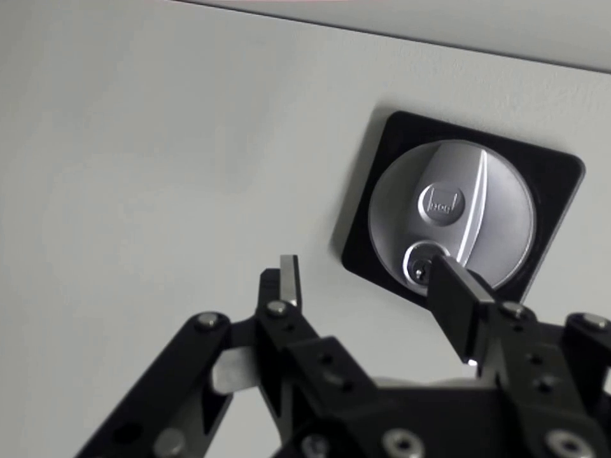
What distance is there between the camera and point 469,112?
217mm

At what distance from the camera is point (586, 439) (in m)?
0.074

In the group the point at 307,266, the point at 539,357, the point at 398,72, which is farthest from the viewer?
the point at 307,266

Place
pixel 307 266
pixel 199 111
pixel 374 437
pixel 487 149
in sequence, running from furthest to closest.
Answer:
pixel 199 111 > pixel 307 266 > pixel 487 149 > pixel 374 437

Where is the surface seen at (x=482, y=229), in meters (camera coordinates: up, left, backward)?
(0.000, -0.082, -0.207)

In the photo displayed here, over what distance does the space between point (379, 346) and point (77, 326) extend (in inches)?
11.21

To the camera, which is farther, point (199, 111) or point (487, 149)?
point (199, 111)

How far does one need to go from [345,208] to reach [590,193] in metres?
0.114

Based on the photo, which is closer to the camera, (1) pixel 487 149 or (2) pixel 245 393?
(1) pixel 487 149

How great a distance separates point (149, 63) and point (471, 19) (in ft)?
0.744

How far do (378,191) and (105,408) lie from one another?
0.997 feet

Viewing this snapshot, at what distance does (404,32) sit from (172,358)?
209 millimetres

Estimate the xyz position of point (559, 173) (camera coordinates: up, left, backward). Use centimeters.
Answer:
(2.4, -11.0, -19.7)

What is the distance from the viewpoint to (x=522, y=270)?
8.05 inches

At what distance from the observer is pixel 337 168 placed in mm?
251

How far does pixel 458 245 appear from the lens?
8.10 inches

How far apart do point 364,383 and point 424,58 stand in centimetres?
18.8

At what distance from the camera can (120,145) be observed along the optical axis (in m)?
0.344

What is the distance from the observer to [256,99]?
27.7 centimetres

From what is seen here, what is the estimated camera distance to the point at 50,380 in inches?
16.13

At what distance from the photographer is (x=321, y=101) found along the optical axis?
255 mm

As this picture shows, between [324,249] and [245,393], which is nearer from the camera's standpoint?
[324,249]

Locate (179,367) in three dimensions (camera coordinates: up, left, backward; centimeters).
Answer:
(-3.2, 2.9, -10.0)
